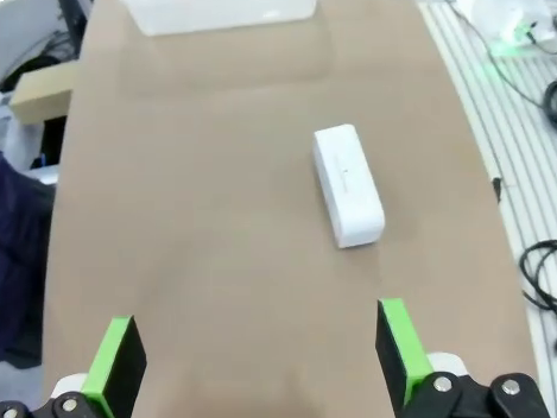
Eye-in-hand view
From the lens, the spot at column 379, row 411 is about 43.0 centimeters away.
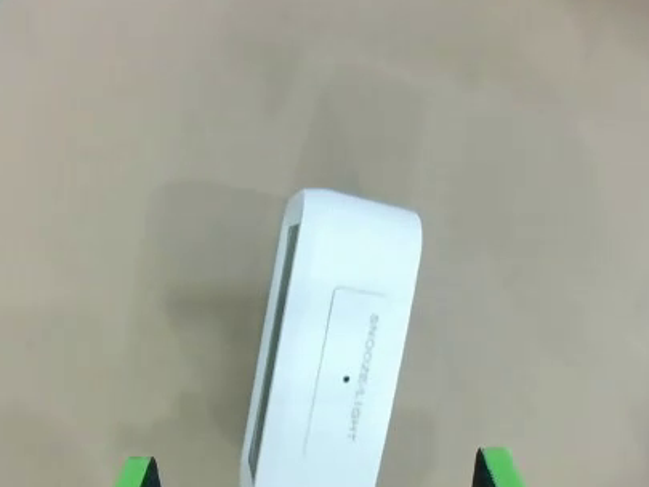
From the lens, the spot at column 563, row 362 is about 30.2 centimeters away.
